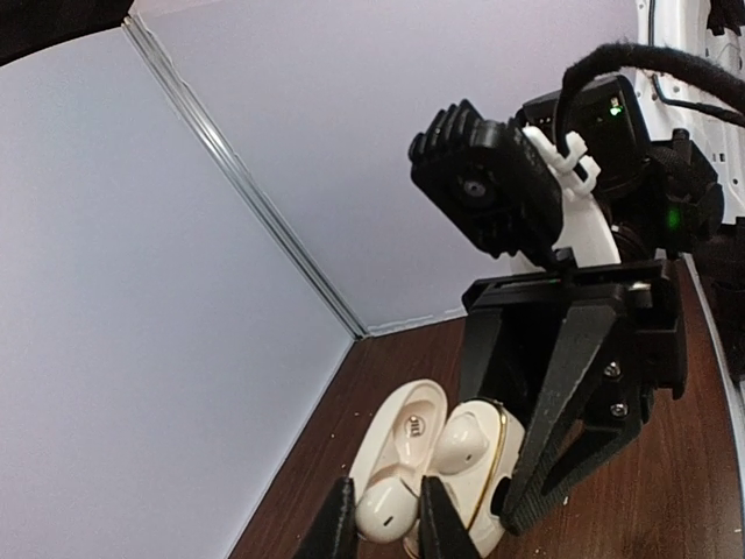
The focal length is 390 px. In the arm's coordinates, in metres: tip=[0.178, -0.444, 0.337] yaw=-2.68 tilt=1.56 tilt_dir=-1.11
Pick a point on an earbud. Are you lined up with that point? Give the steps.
Earbud: at (387, 509)
Spot straight below the gripper: (386, 494)
Error right in the image ≈ 0.002 m
Error up in the image ≈ -0.008 m
Image right, in the arm's axes = (cos(yaw), sin(yaw)) = (cos(-2.68), sin(-2.68)) = (-0.895, -0.445)
Image up, in the arm's axes = (-sin(yaw), cos(yaw)) = (0.445, -0.895)
Move = error right × image right + error up × image up = 0.002 × (-0.895, -0.445) + (-0.008) × (0.445, -0.895) = (-0.005, 0.006) m
New position = tip + move = (0.178, -0.444) + (-0.005, 0.006) = (0.173, -0.438) m
Distance to move = √((-0.005)² + 0.006²) = 0.008 m
Lined up (within 0.02 m)? 0.008 < 0.02, so yes
